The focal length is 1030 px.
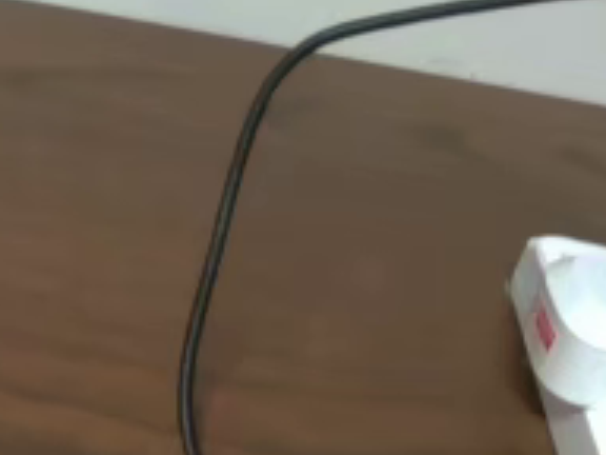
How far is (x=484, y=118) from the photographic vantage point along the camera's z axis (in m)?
0.562

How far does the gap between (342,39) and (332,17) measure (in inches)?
0.56

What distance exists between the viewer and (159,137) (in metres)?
0.478

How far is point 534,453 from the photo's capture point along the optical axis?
353 millimetres

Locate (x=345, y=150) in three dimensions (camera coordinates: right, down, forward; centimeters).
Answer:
(1.8, -3.7, 50.3)

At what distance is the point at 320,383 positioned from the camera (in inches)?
14.05

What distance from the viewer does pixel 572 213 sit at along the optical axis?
49.2 centimetres

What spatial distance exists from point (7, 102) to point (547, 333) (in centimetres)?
27.3

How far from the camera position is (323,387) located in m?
0.357

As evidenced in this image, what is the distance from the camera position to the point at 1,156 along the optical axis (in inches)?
17.26

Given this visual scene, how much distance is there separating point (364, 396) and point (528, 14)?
0.335 m

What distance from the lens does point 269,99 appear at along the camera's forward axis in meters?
0.527

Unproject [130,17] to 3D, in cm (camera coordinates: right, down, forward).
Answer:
(-10.4, -12.6, 60.6)

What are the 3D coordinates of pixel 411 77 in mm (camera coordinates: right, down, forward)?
(58, -84, 590)

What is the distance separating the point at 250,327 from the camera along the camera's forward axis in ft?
1.233

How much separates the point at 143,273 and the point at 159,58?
19.7cm
